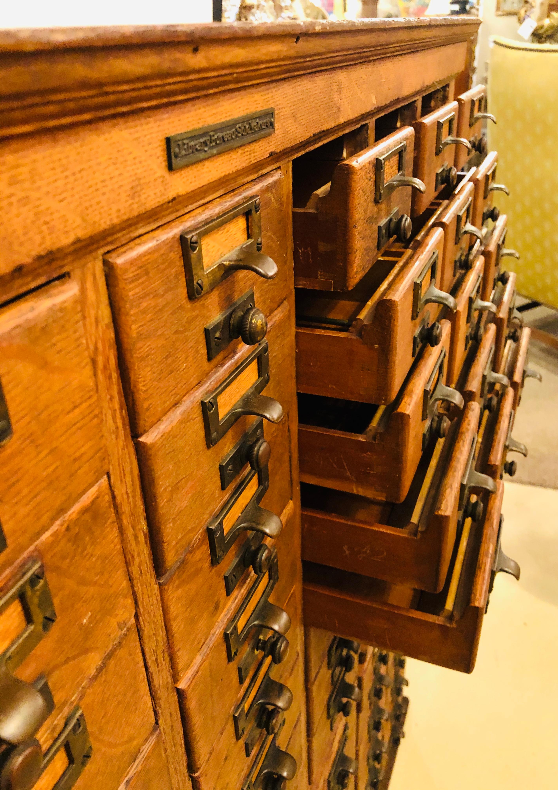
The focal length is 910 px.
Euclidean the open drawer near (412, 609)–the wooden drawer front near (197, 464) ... 361 millimetres
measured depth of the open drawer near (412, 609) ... 803 millimetres
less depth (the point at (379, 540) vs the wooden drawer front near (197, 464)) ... The wooden drawer front near (197, 464)
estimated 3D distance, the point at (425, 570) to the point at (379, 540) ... 44 millimetres
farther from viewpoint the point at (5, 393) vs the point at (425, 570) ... The point at (425, 570)
